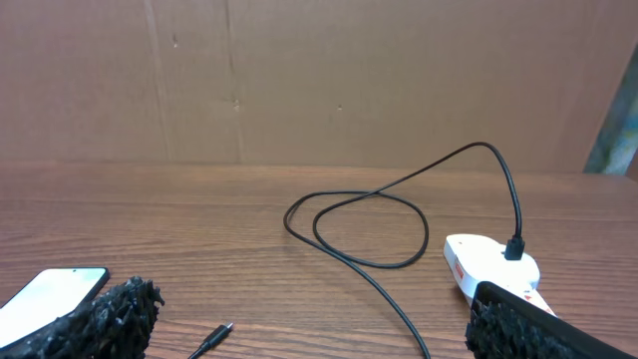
- the phone sideways correction (inches): left by 10.5
- remaining gripper advance to the phone (inches): 7.2
